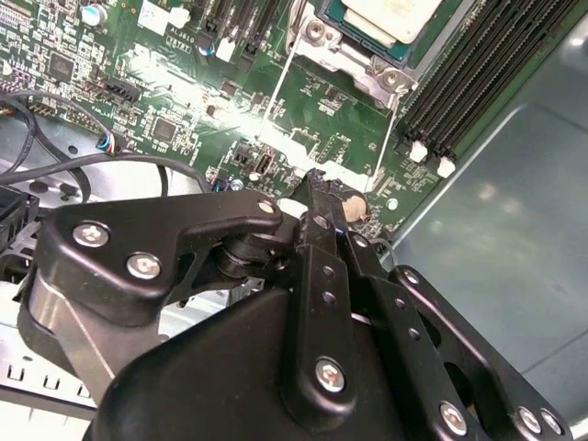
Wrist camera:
> From the camera's viewpoint, is the glossy green circuit board at (x=317, y=138) closer in than the point at (x=149, y=276)? Yes or no?
no
> What depth does the camera see the point at (x=570, y=228) at? I need it in cm.
14.5 centimetres
> Compute the norm of the vector from the glossy green circuit board at (x=317, y=138) to the socket at (x=358, y=66). I need it in cm.
4.6 centimetres
> Estimate the camera's range to the socket at (x=358, y=66). I need it in cm.
18.4 centimetres
> Estimate how far from the lens the point at (x=387, y=63) is. I need it in cm.
18.6 centimetres
> Quick one: depth of the point at (x=58, y=81)? I need it in cm.
19.2 centimetres
